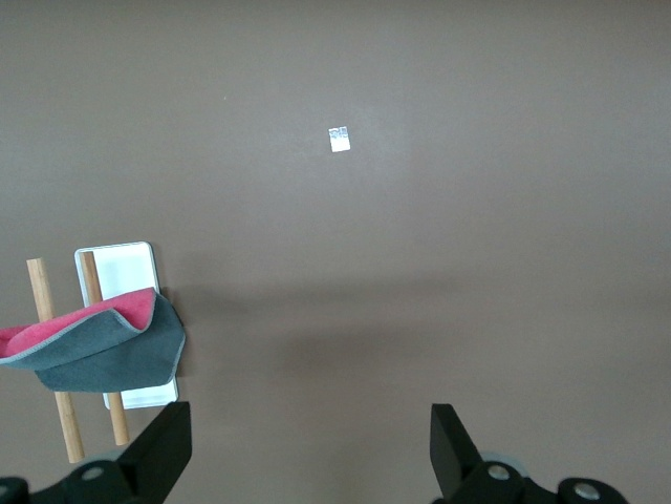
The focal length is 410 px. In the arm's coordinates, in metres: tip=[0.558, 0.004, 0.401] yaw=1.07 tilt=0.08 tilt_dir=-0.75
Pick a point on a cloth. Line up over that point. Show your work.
Cloth: at (122, 343)
Where the gripper would land: (337, 254)
Error right in the image ~ -0.257 m
Error up in the image ~ -0.088 m
Image right, in the arm's axes = (cos(yaw), sin(yaw)) = (cos(1.07), sin(1.07)) = (0.480, 0.877)
Image up, in the arm's axes = (-sin(yaw), cos(yaw)) = (-0.877, 0.480)
Move = error right * image right + error up * image up = -0.257 * (0.480, 0.877) + (-0.088) * (-0.877, 0.480) = (-0.046, -0.268) m
Goal = tip + move = (0.558, 0.004) + (-0.046, -0.268) = (0.512, -0.264) m
Length of the move = sqrt((-0.046)**2 + (-0.268)**2) = 0.272 m
Lined up before moving (within 0.02 m)? 0.272 >= 0.02, so no
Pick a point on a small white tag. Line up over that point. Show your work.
Small white tag: at (339, 135)
Where the gripper would land: (337, 254)
Error right in the image ~ 0.007 m
Error up in the image ~ 0.159 m
Image right, in the arm's axes = (cos(yaw), sin(yaw)) = (cos(1.07), sin(1.07)) = (0.480, 0.877)
Image up, in the arm's axes = (-sin(yaw), cos(yaw)) = (-0.877, 0.480)
Move = error right * image right + error up * image up = 0.007 * (0.480, 0.877) + 0.159 * (-0.877, 0.480) = (-0.136, 0.082) m
Goal = tip + move = (0.558, 0.004) + (-0.136, 0.082) = (0.422, 0.086) m
Length of the move = sqrt((-0.136)**2 + 0.082**2) = 0.159 m
Lined up before moving (within 0.02 m)? 0.159 >= 0.02, so no
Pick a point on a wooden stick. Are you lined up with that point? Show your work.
Wooden stick: at (36, 265)
Where the gripper would land: (337, 254)
Error right in the image ~ -0.321 m
Error up in the image ~ 0.016 m, ignoring height (the point only appears below the landing spot because of the viewpoint)
Image right, in the arm's axes = (cos(yaw), sin(yaw)) = (cos(1.07), sin(1.07)) = (0.480, 0.877)
Image up, in the arm's axes = (-sin(yaw), cos(yaw)) = (-0.877, 0.480)
Move = error right * image right + error up * image up = -0.321 * (0.480, 0.877) + 0.016 * (-0.877, 0.480) = (-0.168, -0.274) m
Goal = tip + move = (0.558, 0.004) + (-0.168, -0.274) = (0.390, -0.270) m
Length of the move = sqrt((-0.168)**2 + (-0.274)**2) = 0.321 m
Lined up (within 0.02 m)? 0.321 >= 0.02, so no
